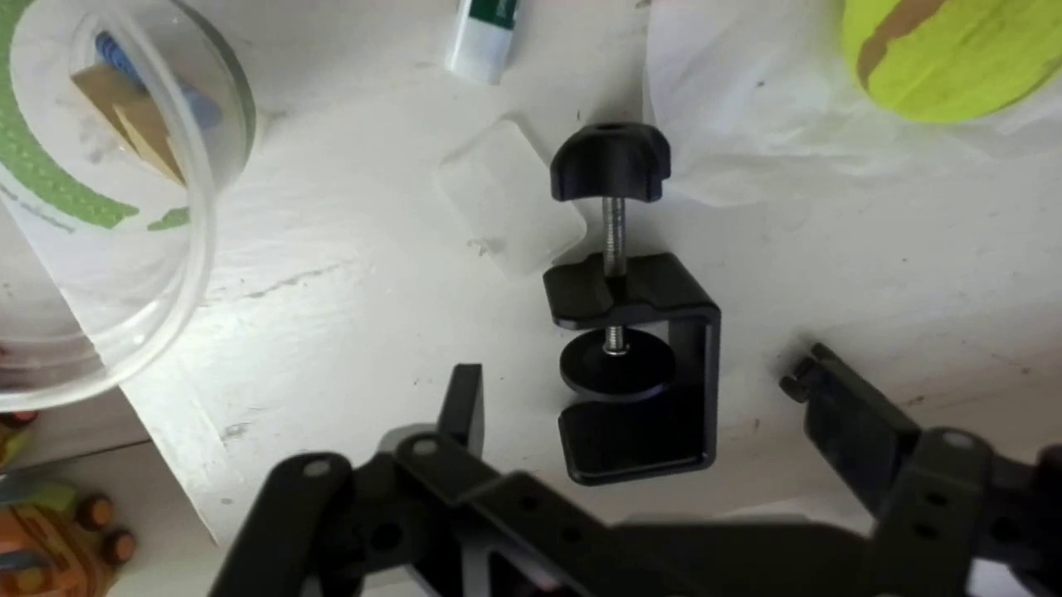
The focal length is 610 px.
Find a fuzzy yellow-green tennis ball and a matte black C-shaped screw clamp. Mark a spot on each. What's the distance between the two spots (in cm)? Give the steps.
Fuzzy yellow-green tennis ball: at (949, 56), depth ≈ 15.6 cm
Matte black C-shaped screw clamp: at (643, 380), depth ≈ 21.0 cm
Gap across the image ≈ 11.3 cm
Depth gap = 21.0 - 15.6 = 5.4 cm
Straight-line distance = √(gap across the image² + depth gap²) = √(11.3² + 5.4²) = 12.5 cm
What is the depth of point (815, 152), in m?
0.215
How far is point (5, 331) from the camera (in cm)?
21.8
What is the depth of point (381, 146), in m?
0.204
